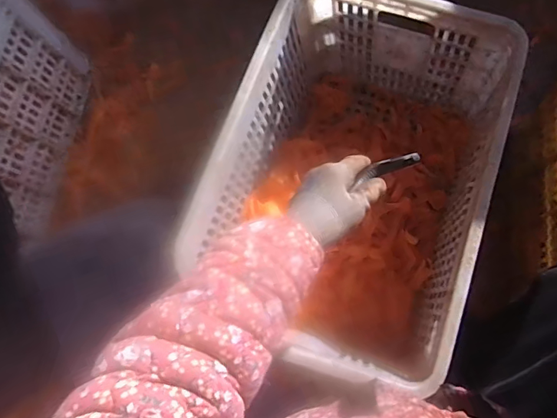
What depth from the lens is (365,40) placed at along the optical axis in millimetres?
754

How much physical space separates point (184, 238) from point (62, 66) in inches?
20.34

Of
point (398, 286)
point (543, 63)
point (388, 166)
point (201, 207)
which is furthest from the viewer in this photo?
point (543, 63)

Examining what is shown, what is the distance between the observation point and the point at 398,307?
0.78 meters

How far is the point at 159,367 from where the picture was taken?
329mm

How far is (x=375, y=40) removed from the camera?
2.439ft

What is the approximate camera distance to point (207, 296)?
13.96 inches

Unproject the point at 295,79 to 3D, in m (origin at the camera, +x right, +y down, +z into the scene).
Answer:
(0.035, -0.228, 0.793)

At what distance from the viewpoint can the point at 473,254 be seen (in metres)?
0.52

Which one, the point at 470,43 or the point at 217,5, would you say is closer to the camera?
the point at 470,43

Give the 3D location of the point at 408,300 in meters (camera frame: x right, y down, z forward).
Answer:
(0.232, 0.160, 0.779)

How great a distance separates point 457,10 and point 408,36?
0.11m

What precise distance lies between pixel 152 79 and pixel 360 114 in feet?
1.42

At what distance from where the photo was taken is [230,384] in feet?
1.13

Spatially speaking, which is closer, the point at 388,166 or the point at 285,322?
the point at 285,322

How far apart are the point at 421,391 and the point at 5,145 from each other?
0.74 meters

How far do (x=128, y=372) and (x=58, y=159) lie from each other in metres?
0.73

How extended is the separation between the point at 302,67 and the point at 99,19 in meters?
0.49

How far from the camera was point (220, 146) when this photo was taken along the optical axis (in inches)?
24.74

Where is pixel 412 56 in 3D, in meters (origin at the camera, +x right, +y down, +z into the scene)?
(0.235, -0.267, 0.751)

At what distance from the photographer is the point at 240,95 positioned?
2.072 ft

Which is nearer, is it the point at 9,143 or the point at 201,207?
the point at 201,207

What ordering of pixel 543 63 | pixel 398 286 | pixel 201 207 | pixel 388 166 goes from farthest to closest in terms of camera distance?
1. pixel 543 63
2. pixel 398 286
3. pixel 201 207
4. pixel 388 166
